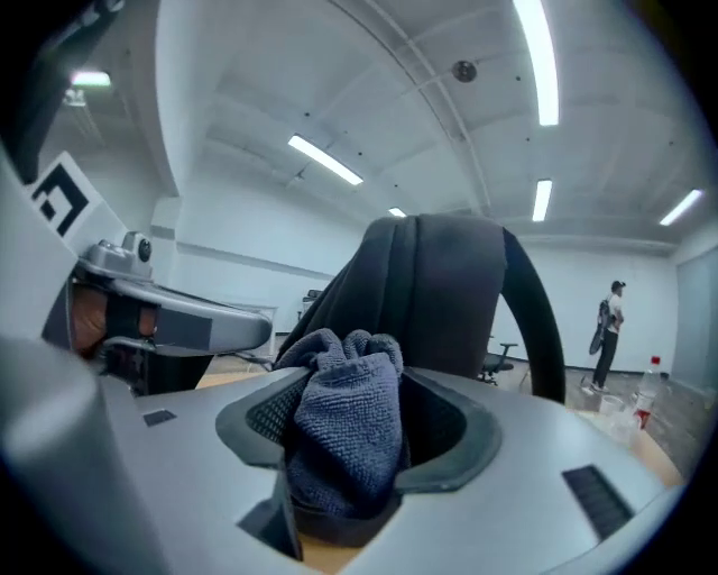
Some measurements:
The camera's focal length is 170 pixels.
How far does the camera sit from the spot at (241,181)?

In this image, the depth of the spot at (241,181) is roughly 2.48 meters.

Does the spot at (239,244) lie farther from the camera than the spot at (274,277)? Write 1 for yes and 0 for no.

0

what is distance of the spot at (410,135) to the camera

The depth of the spot at (410,135) is 2.02 meters.

I'd like to know which is nearer the camera: the spot at (360,130) or the spot at (420,194).

Of the spot at (360,130) and the spot at (420,194), the one in front from the camera's view is the spot at (360,130).

What's the depth of the spot at (319,251) in this frame?

The camera is separated from the spot at (319,251) by 3.80 meters.

